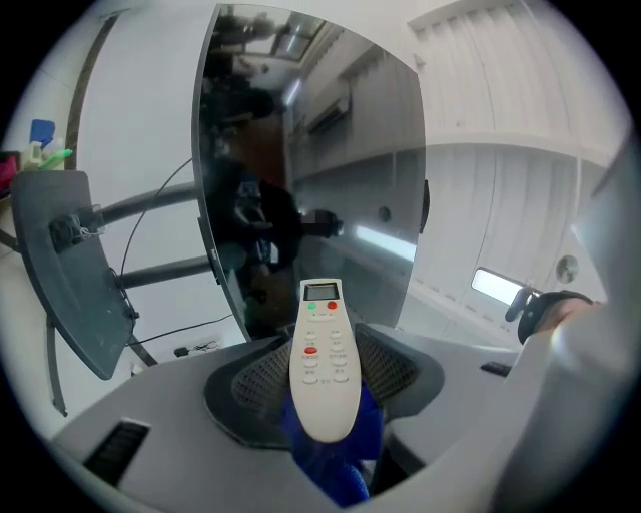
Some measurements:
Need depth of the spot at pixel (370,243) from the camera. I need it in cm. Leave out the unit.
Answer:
44.9
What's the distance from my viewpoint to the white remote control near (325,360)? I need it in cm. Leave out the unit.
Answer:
9.4
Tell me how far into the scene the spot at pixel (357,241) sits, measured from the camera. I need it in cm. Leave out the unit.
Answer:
42.0
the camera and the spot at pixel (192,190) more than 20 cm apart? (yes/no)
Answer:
Yes
